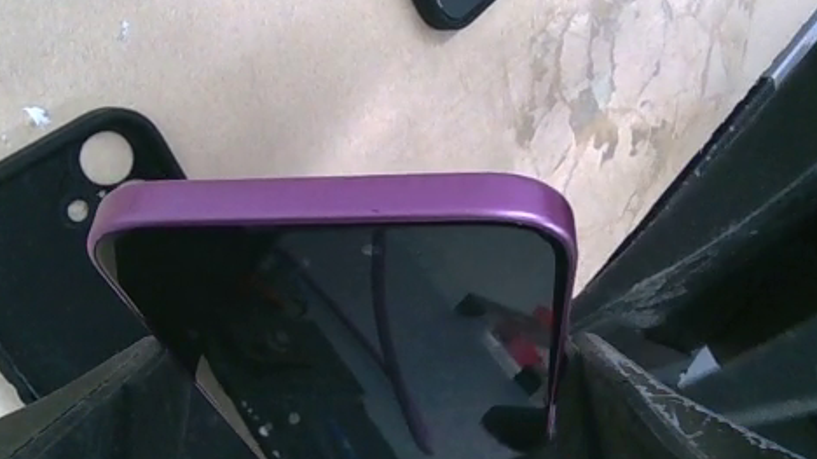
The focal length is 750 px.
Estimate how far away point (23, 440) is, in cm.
8.9
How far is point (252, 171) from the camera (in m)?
0.268
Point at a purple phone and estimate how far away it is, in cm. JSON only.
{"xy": [336, 321], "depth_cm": 11.9}
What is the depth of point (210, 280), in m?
0.111
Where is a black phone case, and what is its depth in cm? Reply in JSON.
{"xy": [13, 269], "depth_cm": 21.6}
